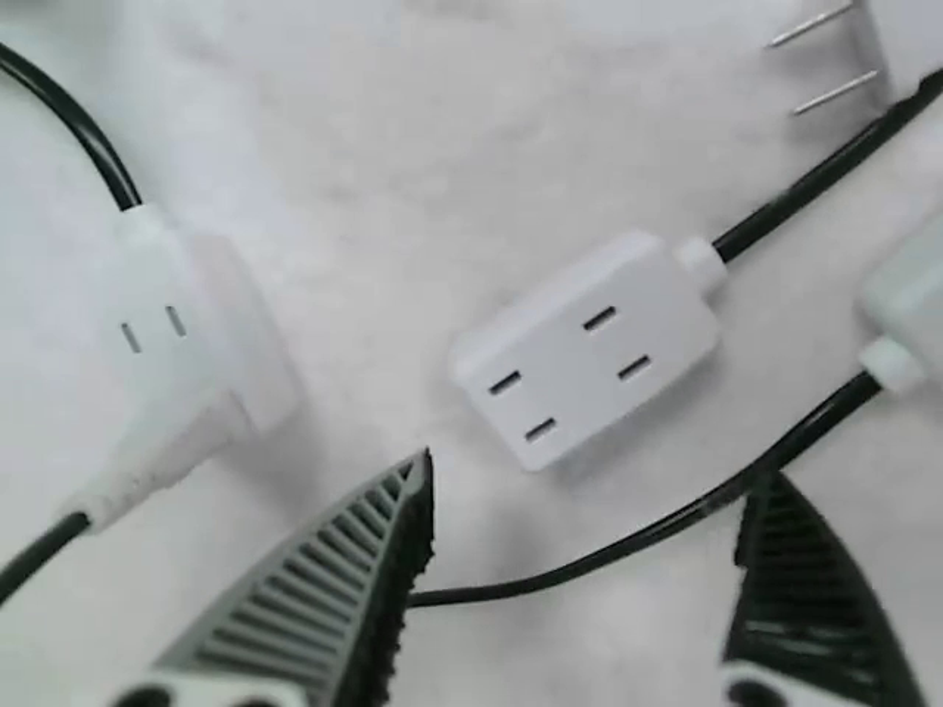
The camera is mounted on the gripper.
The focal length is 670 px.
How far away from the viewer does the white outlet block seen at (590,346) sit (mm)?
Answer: approx. 125 mm
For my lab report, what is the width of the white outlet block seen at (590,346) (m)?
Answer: approx. 0.030 m
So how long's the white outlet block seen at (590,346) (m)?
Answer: approx. 0.053 m
